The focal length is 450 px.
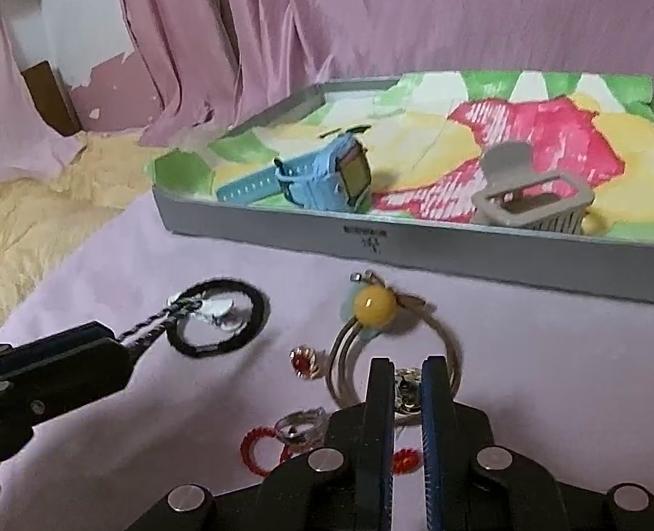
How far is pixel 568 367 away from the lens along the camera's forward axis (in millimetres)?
156

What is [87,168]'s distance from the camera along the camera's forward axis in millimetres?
1738

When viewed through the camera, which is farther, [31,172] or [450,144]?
[31,172]

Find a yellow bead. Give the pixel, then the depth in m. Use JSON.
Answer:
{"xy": [375, 305], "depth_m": 0.185}

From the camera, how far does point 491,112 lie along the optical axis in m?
0.35

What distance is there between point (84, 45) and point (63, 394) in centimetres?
236.5

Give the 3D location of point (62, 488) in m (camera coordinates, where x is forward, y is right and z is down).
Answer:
(0.161, -0.125, 0.099)

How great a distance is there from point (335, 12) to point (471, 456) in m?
1.04

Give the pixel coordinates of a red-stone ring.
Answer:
(303,364)

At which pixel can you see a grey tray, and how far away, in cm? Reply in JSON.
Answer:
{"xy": [470, 261], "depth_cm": 19.9}

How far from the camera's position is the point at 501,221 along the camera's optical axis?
0.18 metres

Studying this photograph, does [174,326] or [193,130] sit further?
[193,130]

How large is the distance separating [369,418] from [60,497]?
16.4 centimetres

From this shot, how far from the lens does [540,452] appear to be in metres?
0.13

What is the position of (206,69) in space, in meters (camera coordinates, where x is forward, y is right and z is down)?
(1.490, -0.460, -0.704)

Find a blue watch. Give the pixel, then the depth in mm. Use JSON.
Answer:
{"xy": [324, 177], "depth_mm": 254}

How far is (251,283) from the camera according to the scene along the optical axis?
0.813ft

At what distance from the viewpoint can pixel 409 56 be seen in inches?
36.45

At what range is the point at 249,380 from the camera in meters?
0.19

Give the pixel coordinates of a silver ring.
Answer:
[302, 426]

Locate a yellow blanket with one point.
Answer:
(2, 239)

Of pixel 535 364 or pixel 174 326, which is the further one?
pixel 174 326

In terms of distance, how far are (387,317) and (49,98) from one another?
2637mm
